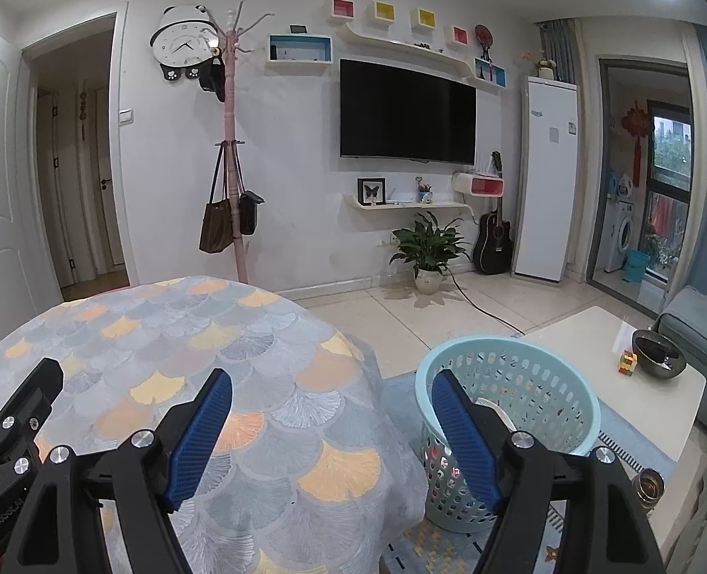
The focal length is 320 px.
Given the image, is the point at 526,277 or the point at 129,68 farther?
the point at 526,277

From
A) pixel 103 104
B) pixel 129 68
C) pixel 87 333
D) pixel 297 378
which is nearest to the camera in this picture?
pixel 297 378

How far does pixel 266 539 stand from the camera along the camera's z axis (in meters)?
0.135

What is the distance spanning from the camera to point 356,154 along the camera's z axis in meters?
1.828

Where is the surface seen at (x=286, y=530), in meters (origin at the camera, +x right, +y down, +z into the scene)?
(-0.037, 0.141, 0.142)

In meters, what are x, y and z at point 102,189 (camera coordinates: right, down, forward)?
(-2.545, -1.031, 2.385)

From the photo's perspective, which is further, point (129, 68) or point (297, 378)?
point (129, 68)

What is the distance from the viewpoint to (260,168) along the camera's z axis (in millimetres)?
1691

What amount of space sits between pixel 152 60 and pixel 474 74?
2.209 m

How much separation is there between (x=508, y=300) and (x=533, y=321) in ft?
0.985

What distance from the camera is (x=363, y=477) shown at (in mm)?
182

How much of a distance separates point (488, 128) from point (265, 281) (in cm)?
209.5

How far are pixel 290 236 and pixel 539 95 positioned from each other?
88.53 inches

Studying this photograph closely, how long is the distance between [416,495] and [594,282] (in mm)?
3169

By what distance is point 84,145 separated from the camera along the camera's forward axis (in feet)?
6.803

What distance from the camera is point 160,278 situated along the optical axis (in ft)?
5.503

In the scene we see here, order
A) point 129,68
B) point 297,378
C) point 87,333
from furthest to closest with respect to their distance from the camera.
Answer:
point 129,68 > point 87,333 > point 297,378

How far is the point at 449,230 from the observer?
2185 millimetres

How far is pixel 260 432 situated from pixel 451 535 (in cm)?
40.6

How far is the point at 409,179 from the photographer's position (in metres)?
2.097

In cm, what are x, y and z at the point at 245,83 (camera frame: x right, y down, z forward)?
(-59.5, -116.6, 146.4)

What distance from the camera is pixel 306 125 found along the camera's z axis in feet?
5.583

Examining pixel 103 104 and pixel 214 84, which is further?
pixel 103 104
